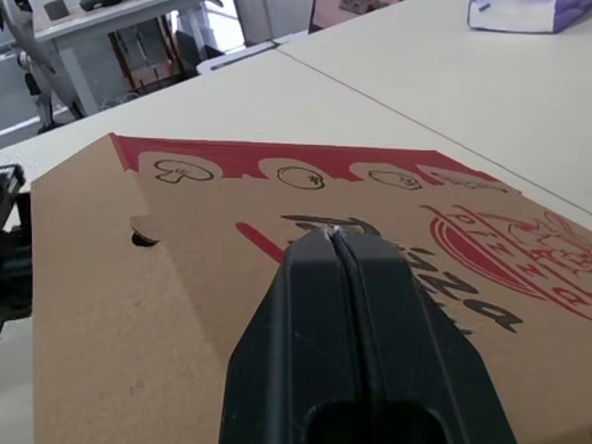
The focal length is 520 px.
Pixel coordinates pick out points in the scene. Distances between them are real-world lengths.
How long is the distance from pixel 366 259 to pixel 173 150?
14.3cm

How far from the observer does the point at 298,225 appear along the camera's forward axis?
15.7 cm

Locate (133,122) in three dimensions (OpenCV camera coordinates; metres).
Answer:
(-0.184, -0.112, 0.587)

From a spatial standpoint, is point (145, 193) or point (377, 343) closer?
point (377, 343)

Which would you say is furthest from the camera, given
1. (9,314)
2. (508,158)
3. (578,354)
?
(508,158)

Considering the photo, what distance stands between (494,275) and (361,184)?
0.230 ft

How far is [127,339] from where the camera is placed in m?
0.105

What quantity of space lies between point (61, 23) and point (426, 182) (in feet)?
3.771

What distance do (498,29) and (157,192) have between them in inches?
18.80

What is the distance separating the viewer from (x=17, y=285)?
0.684 feet

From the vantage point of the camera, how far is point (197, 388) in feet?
0.303

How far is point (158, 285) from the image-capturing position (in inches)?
4.60

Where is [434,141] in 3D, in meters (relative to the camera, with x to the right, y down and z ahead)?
(0.103, -0.060, 0.386)

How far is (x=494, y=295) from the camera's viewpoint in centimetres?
14.0

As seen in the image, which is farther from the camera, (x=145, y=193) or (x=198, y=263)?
(x=145, y=193)

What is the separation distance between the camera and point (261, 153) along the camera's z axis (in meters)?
0.217

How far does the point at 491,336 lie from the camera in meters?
0.117

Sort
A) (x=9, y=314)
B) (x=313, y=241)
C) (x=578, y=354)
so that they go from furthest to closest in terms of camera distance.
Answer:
(x=9, y=314) > (x=578, y=354) > (x=313, y=241)

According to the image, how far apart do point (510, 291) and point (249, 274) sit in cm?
7.3

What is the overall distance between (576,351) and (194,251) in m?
0.090

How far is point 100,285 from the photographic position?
0.119 meters

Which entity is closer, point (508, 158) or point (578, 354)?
point (578, 354)

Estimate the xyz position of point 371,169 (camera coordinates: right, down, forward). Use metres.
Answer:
(0.032, -0.022, 0.222)
